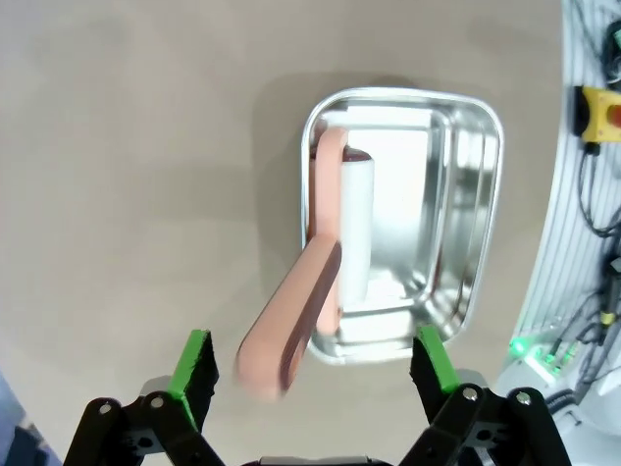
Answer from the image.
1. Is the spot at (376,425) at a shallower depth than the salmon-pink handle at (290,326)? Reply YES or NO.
NO
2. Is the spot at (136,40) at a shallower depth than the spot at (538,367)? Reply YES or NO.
YES
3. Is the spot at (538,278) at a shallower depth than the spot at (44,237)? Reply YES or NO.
NO
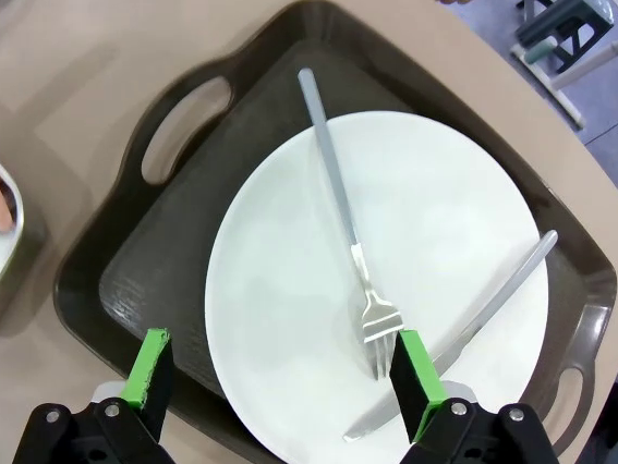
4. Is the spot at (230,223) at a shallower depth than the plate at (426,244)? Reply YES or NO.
YES
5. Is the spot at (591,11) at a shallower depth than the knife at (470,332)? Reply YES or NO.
NO
